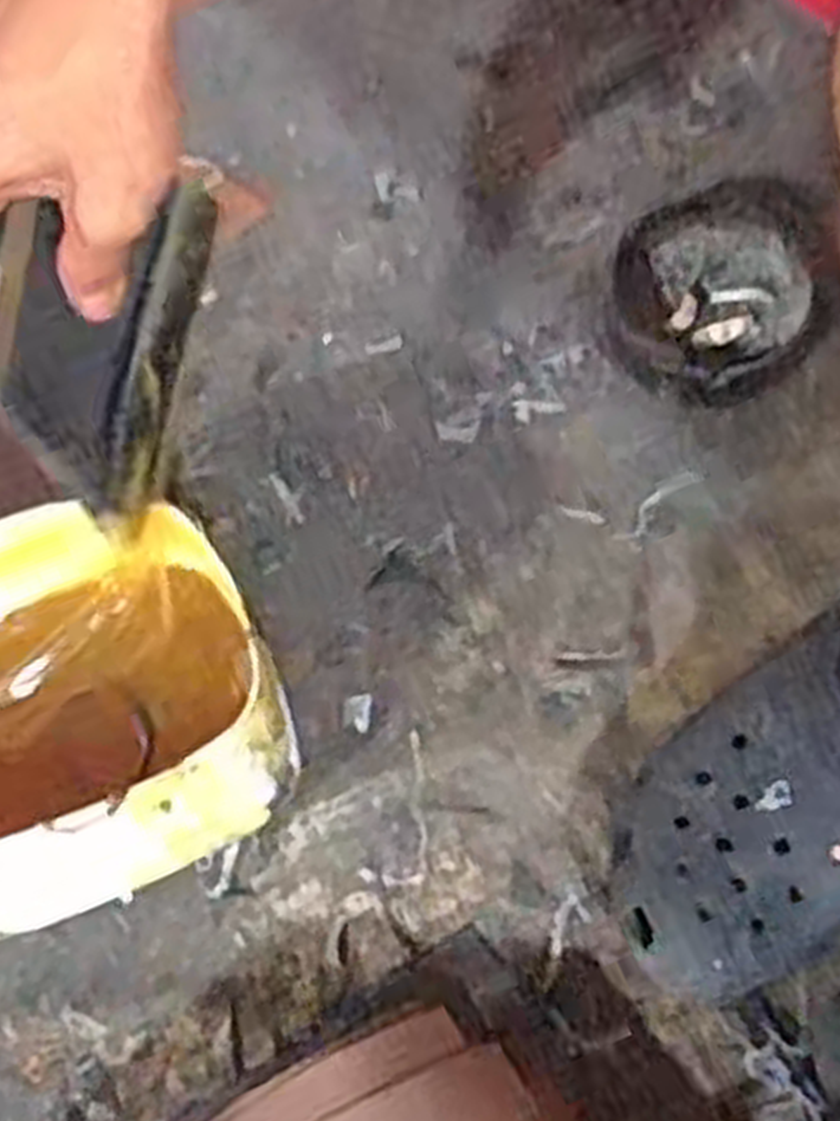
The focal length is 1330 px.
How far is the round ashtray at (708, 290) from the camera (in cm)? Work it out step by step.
Opposite edges: (607, 290), (839, 290)
Physical size ≈ 11.8 cm
Apparent size = 839 − 607 = 232 px
Distance = focal length × physical size ÷ apparent size = 1330 × 11.8 ÷ 232 = 67.6 cm
